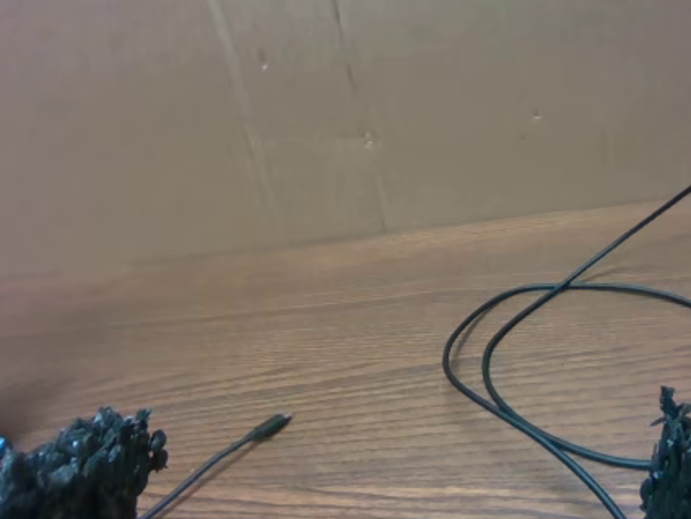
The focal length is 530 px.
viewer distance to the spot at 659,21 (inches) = 19
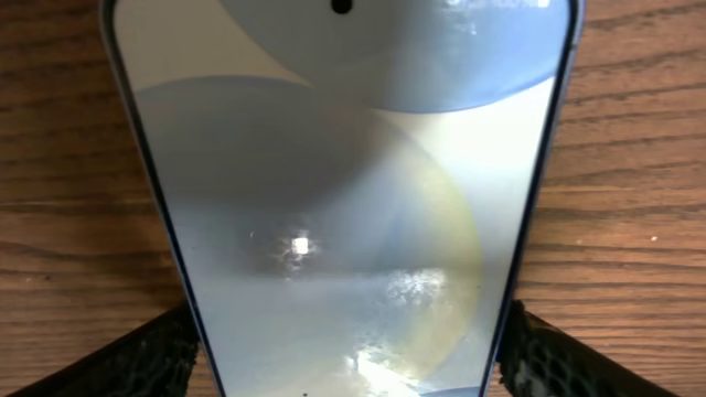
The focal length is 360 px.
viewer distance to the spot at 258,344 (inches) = 3
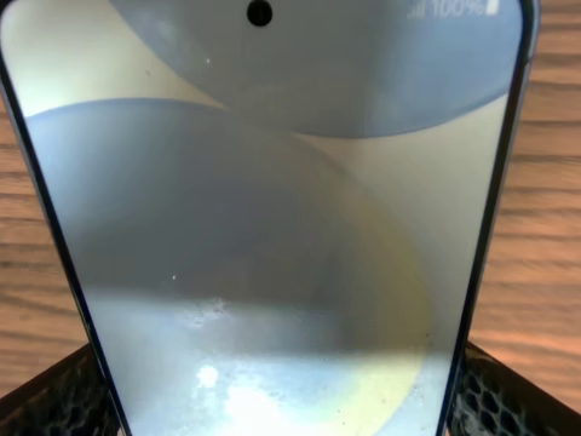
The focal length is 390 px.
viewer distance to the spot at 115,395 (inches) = 3
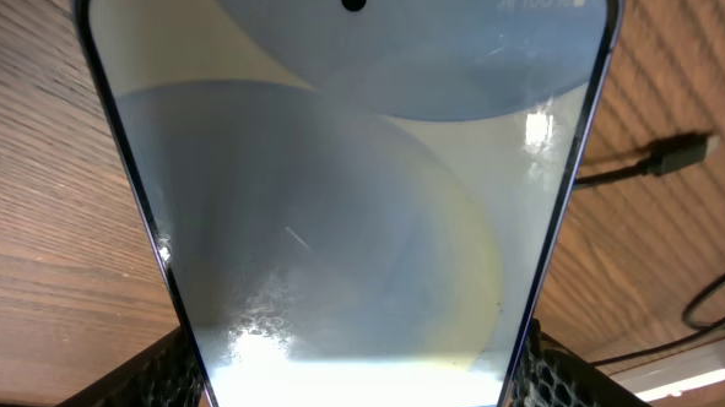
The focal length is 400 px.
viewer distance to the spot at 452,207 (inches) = 3
